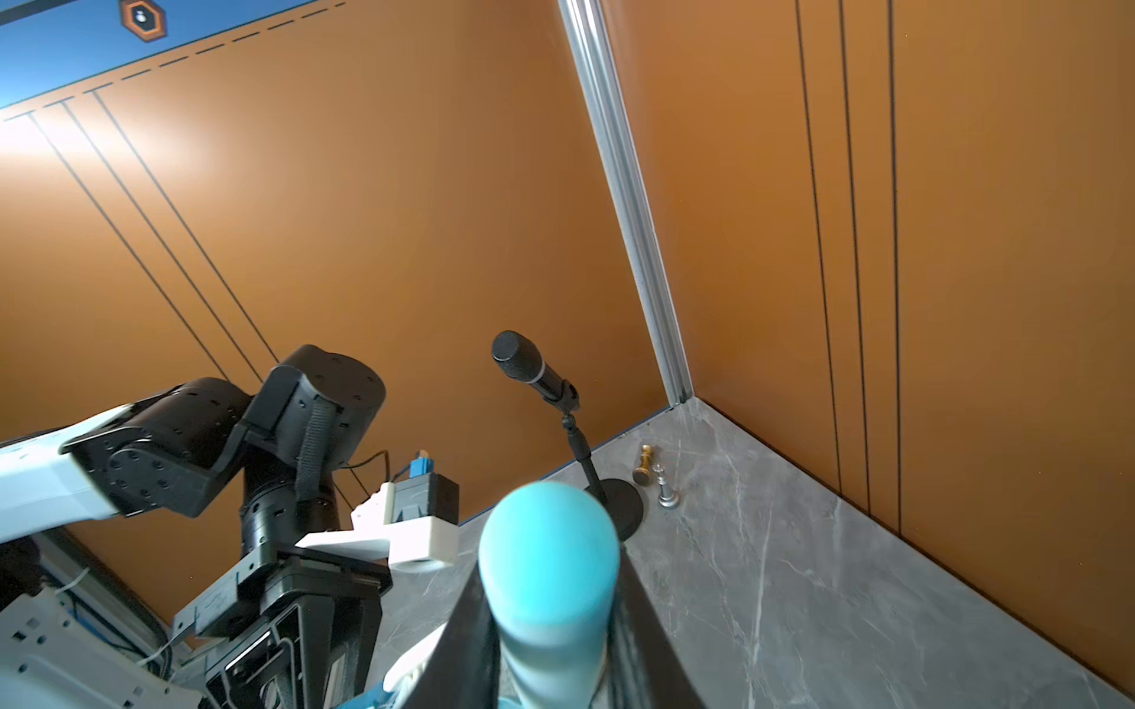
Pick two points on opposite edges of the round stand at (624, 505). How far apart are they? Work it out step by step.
True size ≈ 8.6 cm
Edge pixels: (613, 478), (635, 531)
Size in the image = √((635 − 613)² + (531 − 478)²) = 57 px
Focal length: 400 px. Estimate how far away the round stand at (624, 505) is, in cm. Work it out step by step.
Distance from the camera = focal length × true size ÷ size in the image = 400 × 8.6 ÷ 57 = 60.4 cm
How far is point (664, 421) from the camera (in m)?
0.759
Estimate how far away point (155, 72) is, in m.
0.486
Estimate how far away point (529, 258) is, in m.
0.685
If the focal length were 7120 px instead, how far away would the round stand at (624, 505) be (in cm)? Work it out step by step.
Distance from the camera = focal length × true size ÷ size in the image = 7120 × 8.6 ÷ 57 = 1074.2 cm
